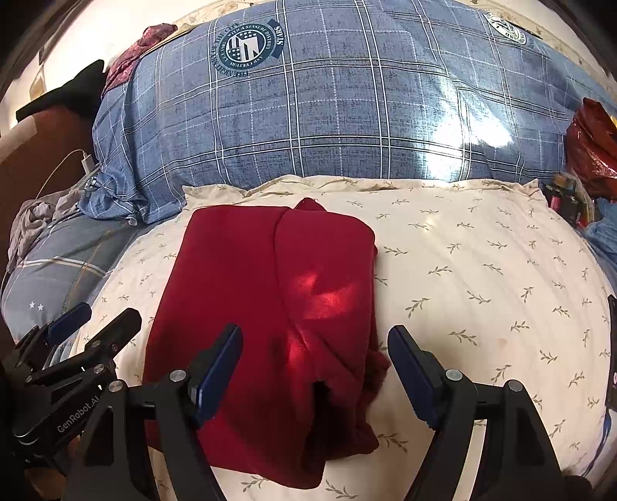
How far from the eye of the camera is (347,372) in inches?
4.66

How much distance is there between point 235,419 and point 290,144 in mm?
398

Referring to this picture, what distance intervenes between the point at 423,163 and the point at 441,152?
4.1 centimetres

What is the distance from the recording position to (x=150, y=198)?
0.461m

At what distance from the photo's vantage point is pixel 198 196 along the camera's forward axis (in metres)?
0.433

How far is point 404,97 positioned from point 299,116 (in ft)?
0.608

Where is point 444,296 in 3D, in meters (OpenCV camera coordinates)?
(0.121, 0.031, 0.190)

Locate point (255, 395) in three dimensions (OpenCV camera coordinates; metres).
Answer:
(-0.031, 0.073, 0.112)

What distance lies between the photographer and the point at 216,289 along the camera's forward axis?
0.173 m

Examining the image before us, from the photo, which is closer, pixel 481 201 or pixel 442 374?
pixel 442 374

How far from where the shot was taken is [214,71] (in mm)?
322

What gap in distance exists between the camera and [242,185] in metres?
0.430

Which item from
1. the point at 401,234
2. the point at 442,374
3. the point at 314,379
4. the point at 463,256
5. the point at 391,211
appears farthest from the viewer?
the point at 391,211

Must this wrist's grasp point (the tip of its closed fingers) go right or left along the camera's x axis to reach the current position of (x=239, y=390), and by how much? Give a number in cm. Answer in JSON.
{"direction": "left", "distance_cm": 4.1}

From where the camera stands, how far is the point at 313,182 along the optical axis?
15.44 inches

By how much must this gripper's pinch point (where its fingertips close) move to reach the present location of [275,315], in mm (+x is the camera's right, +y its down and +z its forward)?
(-25, -1, 22)

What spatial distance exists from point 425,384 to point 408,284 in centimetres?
14.9

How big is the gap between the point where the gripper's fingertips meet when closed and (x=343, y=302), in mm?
31

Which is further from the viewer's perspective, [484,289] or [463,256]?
[463,256]

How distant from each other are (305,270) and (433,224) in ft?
0.613

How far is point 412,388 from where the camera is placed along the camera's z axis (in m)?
0.079

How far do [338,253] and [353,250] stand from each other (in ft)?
0.042

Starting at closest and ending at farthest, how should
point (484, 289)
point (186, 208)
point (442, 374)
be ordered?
1. point (442, 374)
2. point (484, 289)
3. point (186, 208)

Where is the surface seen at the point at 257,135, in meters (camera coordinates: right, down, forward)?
(-0.097, -0.228, 0.374)

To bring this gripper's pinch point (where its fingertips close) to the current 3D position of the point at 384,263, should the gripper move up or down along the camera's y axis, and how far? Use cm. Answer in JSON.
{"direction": "up", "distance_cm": 3.5}

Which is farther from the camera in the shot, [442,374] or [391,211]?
[391,211]

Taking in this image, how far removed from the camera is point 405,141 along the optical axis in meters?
0.341
